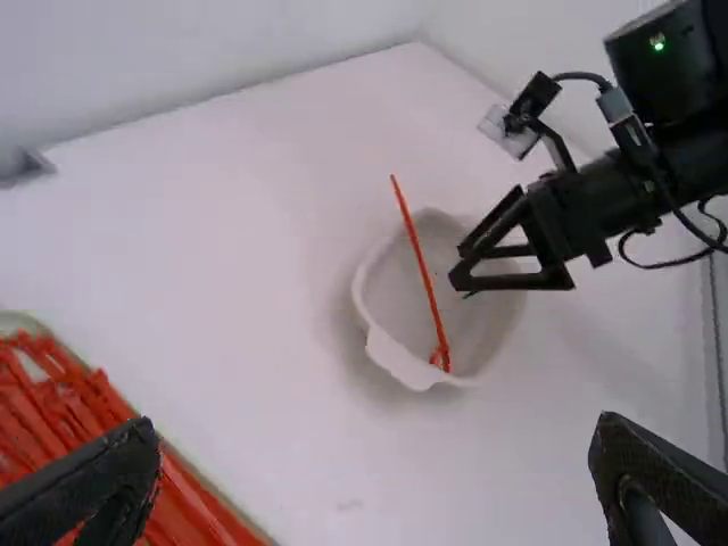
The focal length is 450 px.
(1) What's the z-distance of the bowl seen at 375,331 from the camera? Answer in a sentence.
Solution: It's about 336 millimeters away.
